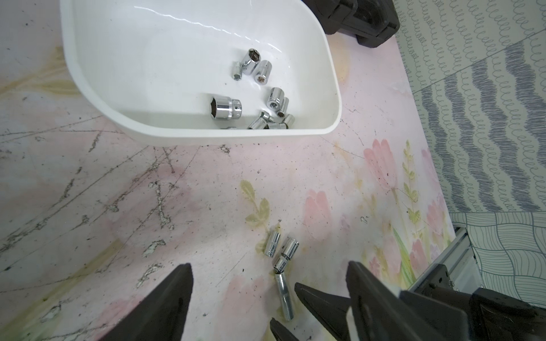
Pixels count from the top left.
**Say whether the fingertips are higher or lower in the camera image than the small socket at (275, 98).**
lower

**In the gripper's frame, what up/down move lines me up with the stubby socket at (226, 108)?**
up 4.6 centimetres

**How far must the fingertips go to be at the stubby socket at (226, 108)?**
16.5 centimetres

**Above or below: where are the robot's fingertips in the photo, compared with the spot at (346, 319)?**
above

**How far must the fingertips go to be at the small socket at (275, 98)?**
20.3 centimetres

